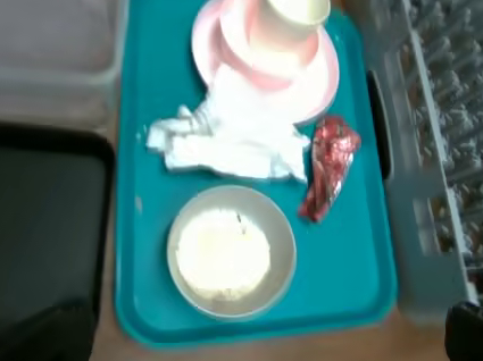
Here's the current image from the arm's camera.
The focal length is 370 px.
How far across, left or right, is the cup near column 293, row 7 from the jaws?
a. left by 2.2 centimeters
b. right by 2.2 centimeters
b
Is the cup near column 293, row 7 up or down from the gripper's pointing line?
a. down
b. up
b
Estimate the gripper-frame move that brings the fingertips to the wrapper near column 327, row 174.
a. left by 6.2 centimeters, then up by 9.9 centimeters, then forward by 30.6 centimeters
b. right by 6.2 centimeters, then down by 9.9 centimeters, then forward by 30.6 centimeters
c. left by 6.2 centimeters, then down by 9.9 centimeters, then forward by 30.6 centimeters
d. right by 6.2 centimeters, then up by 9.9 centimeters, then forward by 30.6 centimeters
b
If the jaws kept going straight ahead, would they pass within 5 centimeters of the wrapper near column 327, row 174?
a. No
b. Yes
a
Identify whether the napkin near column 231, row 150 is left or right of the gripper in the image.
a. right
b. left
b
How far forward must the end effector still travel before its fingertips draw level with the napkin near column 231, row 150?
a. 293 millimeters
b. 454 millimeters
a
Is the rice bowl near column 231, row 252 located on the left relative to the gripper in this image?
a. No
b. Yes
b
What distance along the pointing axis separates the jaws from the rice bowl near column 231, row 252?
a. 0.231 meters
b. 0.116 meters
a
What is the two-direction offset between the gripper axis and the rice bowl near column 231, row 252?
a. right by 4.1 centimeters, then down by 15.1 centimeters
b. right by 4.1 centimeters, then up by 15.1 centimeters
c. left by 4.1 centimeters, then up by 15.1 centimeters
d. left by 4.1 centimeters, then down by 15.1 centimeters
d
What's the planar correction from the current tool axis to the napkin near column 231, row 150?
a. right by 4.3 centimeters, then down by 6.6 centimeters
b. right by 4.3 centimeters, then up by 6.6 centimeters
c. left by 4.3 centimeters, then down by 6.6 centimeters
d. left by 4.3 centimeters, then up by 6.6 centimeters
c
